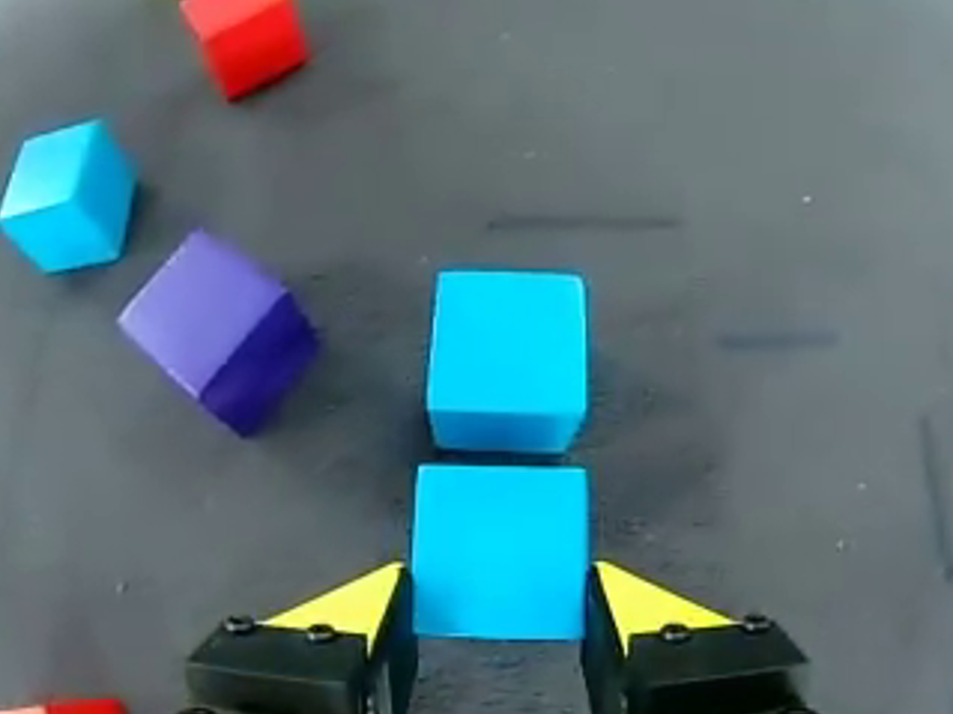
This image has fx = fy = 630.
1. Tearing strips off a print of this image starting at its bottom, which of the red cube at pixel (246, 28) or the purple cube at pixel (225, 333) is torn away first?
the purple cube
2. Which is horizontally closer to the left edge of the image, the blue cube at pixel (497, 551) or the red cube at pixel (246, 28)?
the red cube
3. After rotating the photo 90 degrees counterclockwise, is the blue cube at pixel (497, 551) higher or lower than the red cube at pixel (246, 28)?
higher
